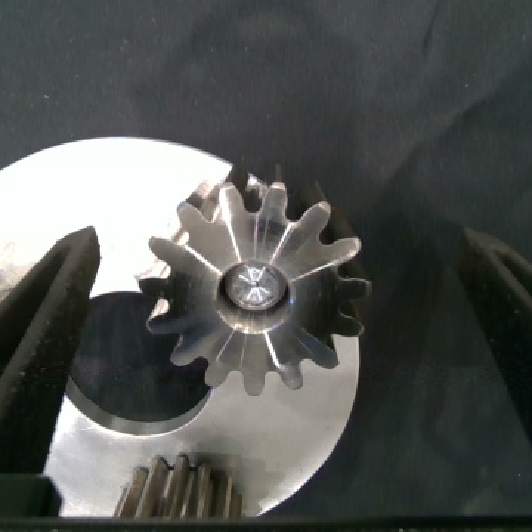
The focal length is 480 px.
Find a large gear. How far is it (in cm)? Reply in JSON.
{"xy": [254, 288], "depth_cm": 10.2}
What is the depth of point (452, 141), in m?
0.130
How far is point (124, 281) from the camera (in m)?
0.142
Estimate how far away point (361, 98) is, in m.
0.129
